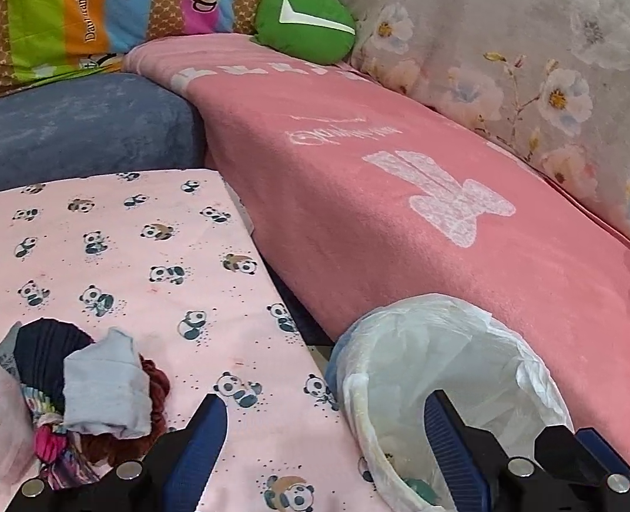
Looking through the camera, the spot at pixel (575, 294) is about 44.8cm away.
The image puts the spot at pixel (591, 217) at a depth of 76.2cm.
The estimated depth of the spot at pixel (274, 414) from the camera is 25.2cm.
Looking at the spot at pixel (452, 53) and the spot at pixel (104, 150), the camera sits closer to the spot at pixel (104, 150).
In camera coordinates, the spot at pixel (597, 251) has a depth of 60.0cm.
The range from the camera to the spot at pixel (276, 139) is 55.2cm.
